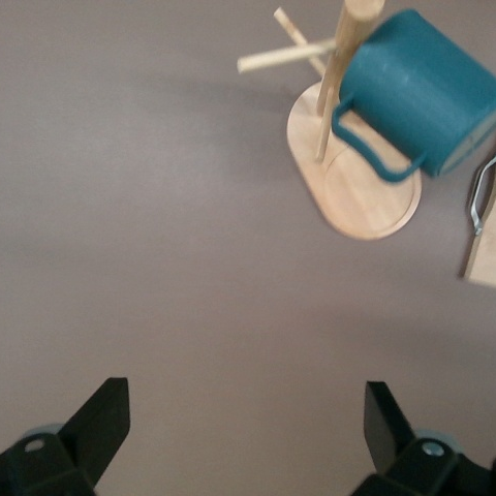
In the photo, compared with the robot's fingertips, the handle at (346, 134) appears higher.
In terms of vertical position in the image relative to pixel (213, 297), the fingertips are further down.
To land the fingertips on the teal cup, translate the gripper 11.7 cm to the right, 15.3 cm up and 11.6 cm forward.
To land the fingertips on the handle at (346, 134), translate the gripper 6.5 cm to the right, 13.8 cm up and 14.7 cm forward.
